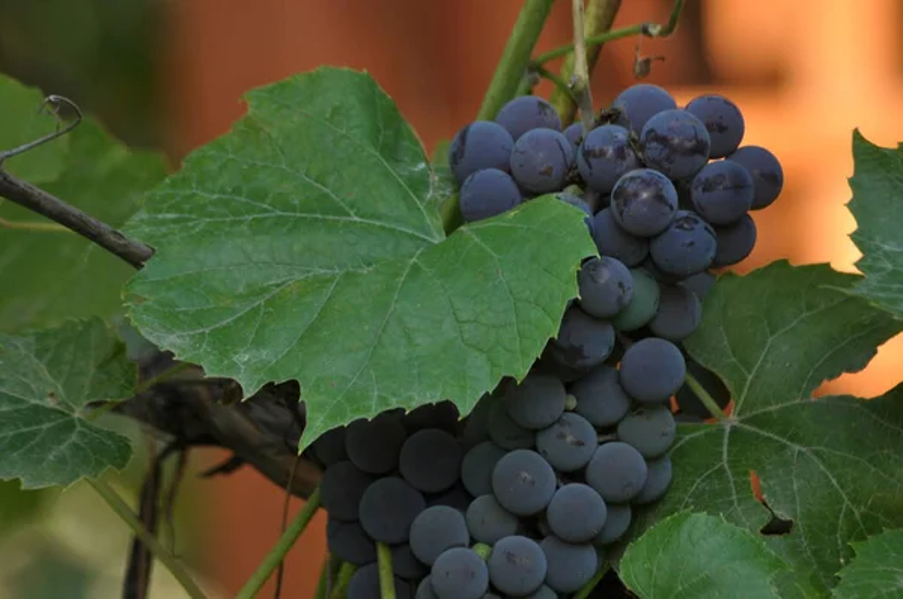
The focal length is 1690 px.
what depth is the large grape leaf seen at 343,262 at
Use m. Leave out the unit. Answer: 0.387
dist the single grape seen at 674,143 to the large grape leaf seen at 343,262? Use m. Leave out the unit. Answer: 0.080
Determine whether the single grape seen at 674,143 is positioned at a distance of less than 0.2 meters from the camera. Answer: No
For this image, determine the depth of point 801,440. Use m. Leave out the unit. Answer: 0.398
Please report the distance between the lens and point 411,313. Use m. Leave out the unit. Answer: 0.367
